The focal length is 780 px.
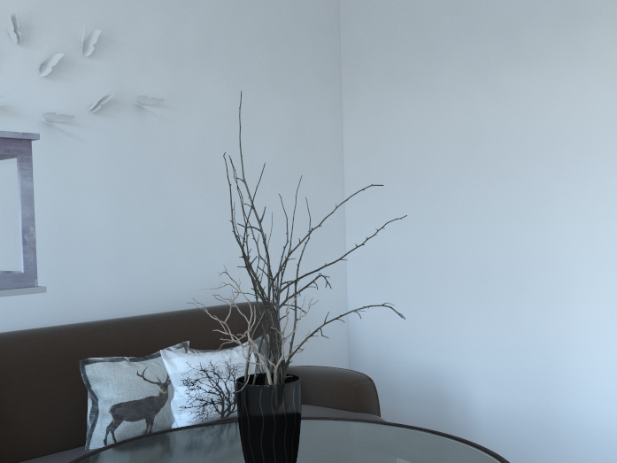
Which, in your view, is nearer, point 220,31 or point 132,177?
point 132,177

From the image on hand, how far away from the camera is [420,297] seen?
4.03m

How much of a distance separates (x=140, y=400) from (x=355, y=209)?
1929 millimetres

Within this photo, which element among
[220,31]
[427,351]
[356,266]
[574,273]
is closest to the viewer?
[574,273]

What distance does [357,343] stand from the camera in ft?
14.2

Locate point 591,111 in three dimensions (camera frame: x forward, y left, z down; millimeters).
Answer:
(3414, -1208, -513)

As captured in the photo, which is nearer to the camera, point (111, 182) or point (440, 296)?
point (111, 182)

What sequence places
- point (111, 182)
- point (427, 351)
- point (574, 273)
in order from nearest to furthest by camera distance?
point (111, 182), point (574, 273), point (427, 351)

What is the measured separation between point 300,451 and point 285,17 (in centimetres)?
244

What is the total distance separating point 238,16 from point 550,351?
2138mm

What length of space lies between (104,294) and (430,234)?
1.66m

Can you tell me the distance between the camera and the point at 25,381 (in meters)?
2.67

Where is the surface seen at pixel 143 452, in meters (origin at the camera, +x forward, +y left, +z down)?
(2.38, 0.51, 0.68)

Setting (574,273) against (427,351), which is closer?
(574,273)

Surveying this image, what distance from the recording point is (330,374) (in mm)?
3291

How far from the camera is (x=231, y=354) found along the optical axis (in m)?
3.05

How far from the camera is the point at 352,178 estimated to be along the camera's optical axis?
4316 mm

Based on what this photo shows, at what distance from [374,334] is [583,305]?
117 cm

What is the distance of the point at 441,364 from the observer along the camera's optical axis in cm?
396

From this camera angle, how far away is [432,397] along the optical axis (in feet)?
13.1

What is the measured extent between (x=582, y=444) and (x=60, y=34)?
281 centimetres

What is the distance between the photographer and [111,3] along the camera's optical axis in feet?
10.7

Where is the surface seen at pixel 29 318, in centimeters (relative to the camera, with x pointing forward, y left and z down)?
(298, 107, 33)
